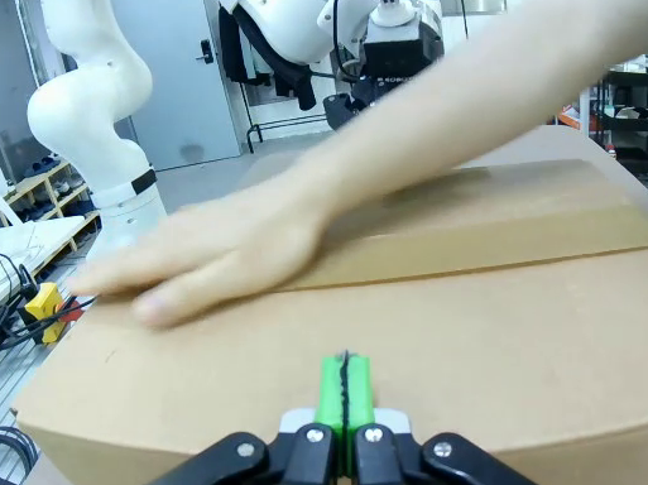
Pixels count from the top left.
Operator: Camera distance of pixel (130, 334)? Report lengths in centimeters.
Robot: about 21.6 centimeters
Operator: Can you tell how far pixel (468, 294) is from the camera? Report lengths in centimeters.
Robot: about 19.2 centimeters
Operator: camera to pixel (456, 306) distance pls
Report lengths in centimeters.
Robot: about 18.7 centimeters
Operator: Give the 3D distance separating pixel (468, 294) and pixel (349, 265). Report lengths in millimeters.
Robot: about 74 millimeters
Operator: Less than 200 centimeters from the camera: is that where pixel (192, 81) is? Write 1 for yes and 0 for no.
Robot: 0
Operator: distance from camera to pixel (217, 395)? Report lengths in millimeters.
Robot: about 163 millimeters
